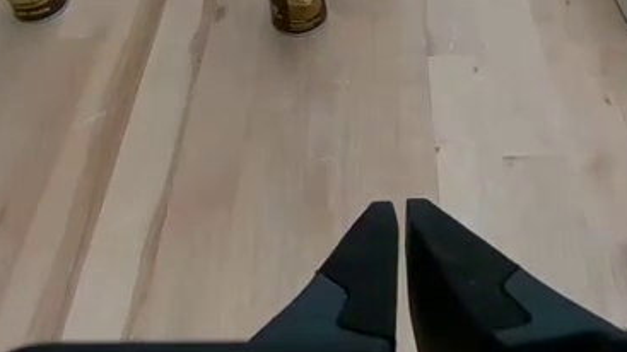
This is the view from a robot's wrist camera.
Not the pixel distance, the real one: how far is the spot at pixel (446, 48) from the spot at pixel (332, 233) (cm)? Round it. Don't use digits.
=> Nineteen centimetres
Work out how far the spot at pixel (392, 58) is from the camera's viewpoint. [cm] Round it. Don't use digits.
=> Forty-four centimetres
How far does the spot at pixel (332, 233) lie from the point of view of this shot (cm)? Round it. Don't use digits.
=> Thirty-seven centimetres
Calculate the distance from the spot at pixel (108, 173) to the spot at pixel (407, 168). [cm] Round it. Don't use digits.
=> Twenty-two centimetres
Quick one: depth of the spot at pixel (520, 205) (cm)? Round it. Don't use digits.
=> Thirty-seven centimetres
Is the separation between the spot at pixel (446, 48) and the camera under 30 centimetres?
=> No
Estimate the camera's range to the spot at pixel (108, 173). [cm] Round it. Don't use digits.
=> Forty-one centimetres
